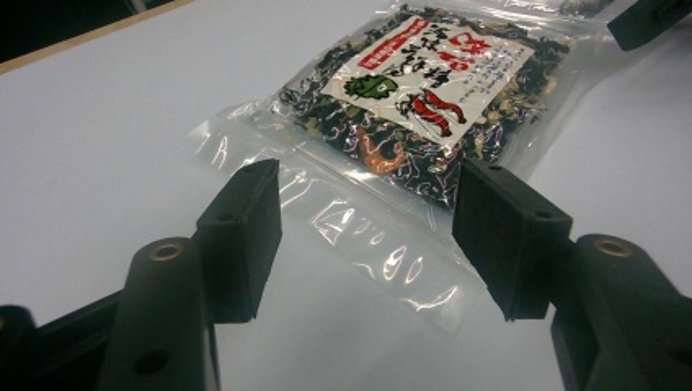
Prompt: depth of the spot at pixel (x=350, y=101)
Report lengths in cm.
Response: 22.8 centimeters

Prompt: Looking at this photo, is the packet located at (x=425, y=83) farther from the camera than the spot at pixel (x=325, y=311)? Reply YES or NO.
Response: YES

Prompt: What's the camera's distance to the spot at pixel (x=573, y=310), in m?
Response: 0.069 meters

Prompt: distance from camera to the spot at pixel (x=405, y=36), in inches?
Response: 10.4 inches

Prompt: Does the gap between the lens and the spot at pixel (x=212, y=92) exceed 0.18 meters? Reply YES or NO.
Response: YES

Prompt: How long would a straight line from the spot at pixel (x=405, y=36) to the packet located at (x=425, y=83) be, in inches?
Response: 2.3 inches

